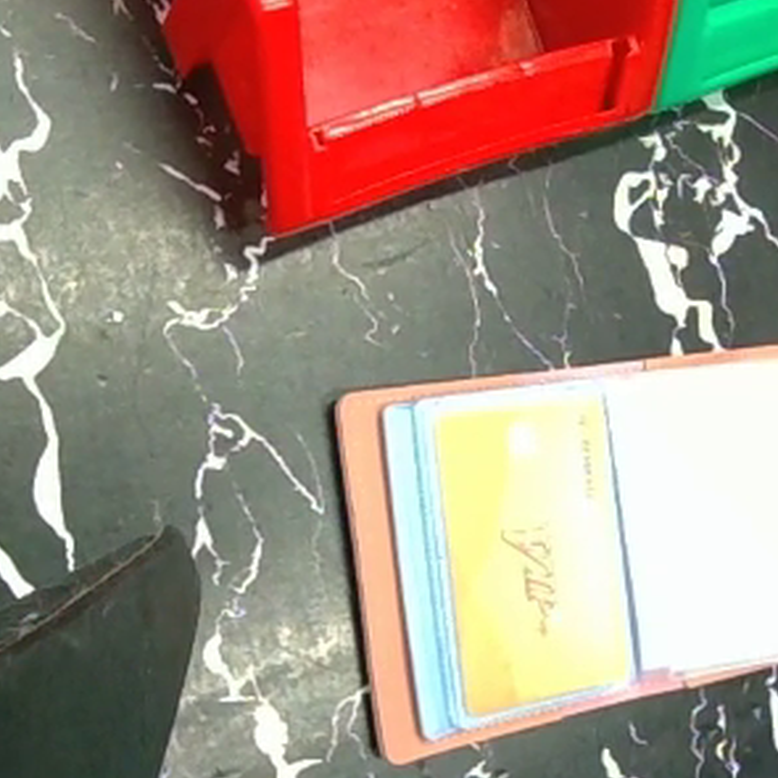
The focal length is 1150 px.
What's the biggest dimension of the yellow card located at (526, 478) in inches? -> 3.4 inches
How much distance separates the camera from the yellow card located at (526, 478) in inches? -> 13.1 inches
